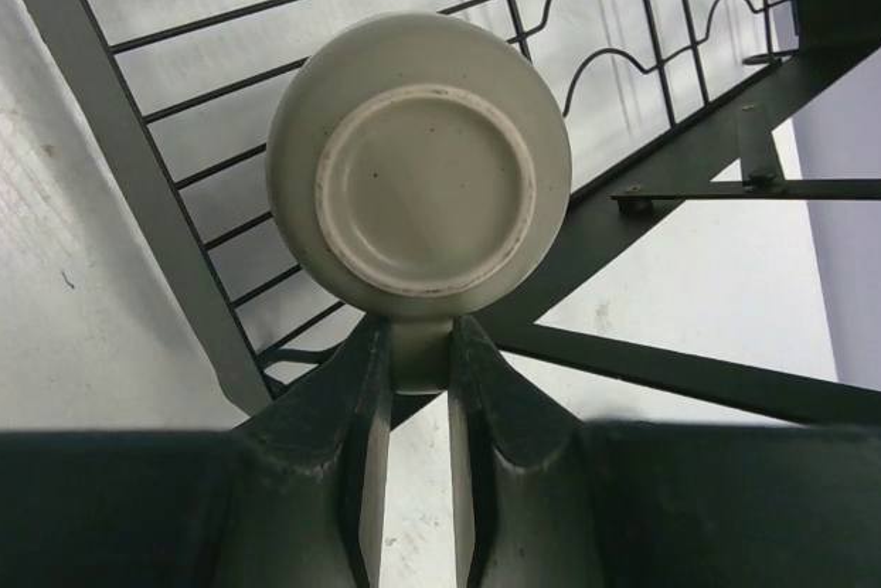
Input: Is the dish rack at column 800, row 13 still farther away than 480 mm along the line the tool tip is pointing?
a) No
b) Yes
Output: a) No
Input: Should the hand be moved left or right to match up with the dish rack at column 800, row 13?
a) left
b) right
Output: b) right
